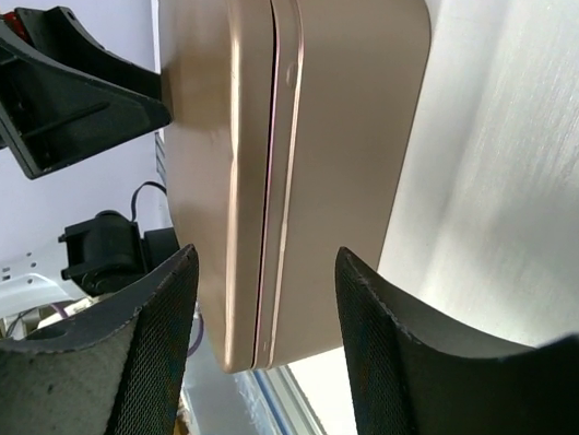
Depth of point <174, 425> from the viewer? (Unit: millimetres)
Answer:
113 millimetres
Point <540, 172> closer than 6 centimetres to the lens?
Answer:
nope
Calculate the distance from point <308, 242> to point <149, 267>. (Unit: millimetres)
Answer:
362 millimetres
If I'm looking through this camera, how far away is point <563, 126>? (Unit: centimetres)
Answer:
11.7 centimetres
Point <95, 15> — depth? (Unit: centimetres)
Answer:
64.3 centimetres
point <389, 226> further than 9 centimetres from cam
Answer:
yep
